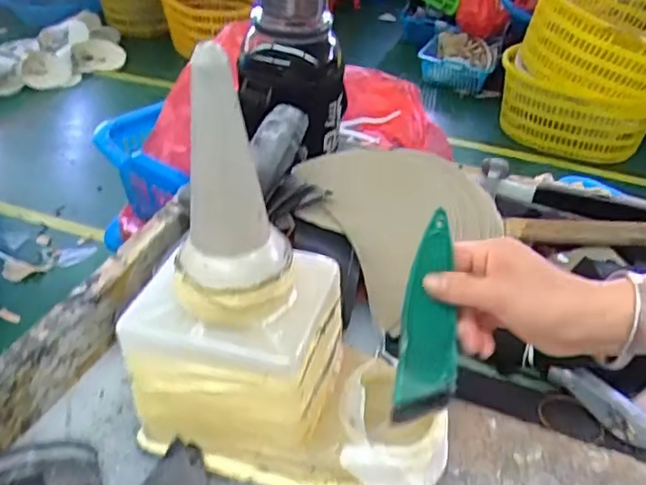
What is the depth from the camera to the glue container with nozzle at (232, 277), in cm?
37.1
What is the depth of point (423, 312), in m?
0.40
